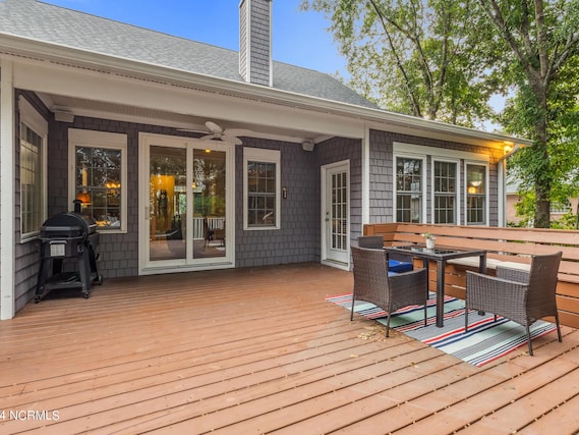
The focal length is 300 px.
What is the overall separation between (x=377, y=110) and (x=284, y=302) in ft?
11.4

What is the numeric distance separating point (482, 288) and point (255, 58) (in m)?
5.61

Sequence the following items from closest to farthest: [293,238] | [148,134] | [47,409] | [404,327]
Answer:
[47,409] < [404,327] < [148,134] < [293,238]

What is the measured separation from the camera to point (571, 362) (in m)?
2.34

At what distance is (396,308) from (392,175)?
3.61 metres

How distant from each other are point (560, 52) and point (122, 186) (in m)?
10.7

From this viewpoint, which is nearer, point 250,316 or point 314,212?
point 250,316

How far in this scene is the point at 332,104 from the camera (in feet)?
15.0

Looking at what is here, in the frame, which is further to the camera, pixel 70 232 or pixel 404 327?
pixel 70 232

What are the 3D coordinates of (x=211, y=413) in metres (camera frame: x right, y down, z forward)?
(-0.45, 1.11, 1.73)

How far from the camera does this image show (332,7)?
1117 cm

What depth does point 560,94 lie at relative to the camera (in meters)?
8.13

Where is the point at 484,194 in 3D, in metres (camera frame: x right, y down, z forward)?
(4.75, -0.57, 7.28)

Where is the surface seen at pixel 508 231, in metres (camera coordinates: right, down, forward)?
(2.90, 0.19, 3.96)

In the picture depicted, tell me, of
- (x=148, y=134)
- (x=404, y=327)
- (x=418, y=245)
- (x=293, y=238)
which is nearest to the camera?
(x=404, y=327)

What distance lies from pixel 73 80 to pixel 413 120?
5.16 meters

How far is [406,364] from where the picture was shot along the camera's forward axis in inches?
91.0

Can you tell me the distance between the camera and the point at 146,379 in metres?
2.10

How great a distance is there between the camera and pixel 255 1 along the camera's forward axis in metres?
6.10

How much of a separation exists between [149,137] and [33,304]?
3081 millimetres

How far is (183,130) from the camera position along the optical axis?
5.67 m

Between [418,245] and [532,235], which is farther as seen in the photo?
[418,245]

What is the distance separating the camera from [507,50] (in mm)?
10067
